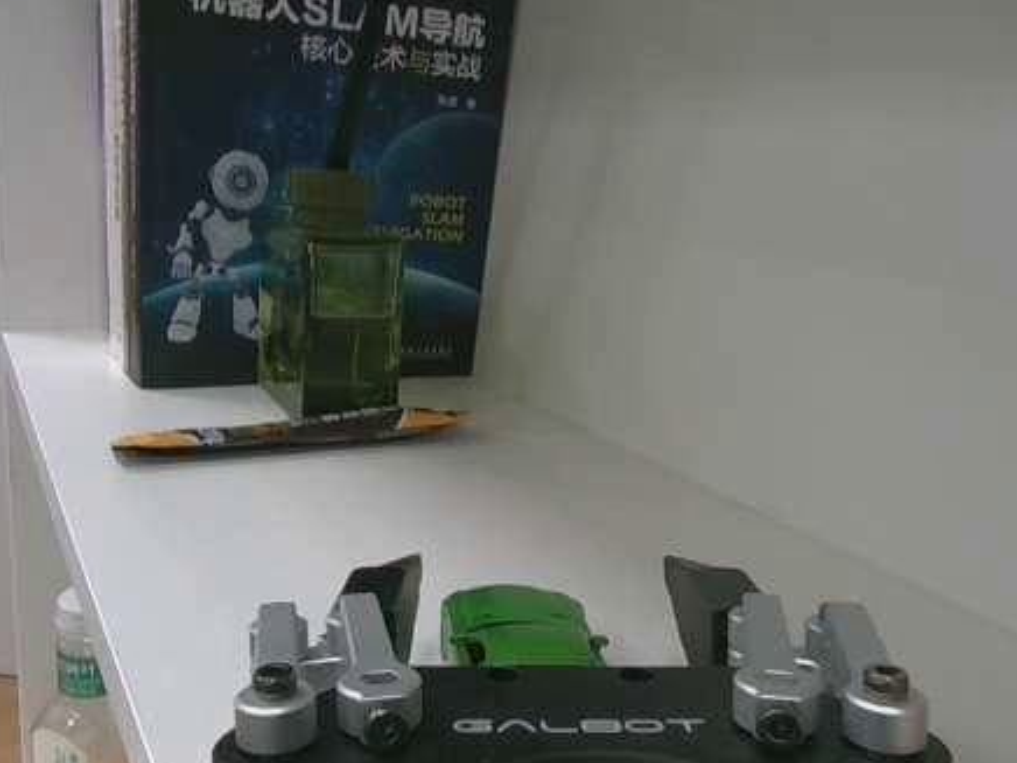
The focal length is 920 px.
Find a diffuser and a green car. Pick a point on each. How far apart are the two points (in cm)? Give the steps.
Diffuser: at (330, 311), depth ≈ 41.0 cm
Green car: at (518, 624), depth ≈ 22.6 cm
Offset in the image plane ≈ 12.2 cm
Depth offset = 41.0 − 22.6 = 18.4 cm
Straight-line distance = √(offset in the image plane² + depth offset²) = √(12.2² + 18.4²) = 22.1 cm
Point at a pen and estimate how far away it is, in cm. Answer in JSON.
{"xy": [285, 432], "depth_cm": 39.2}
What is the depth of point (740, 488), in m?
0.368
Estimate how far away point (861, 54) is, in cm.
30.8
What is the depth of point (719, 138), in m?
0.367
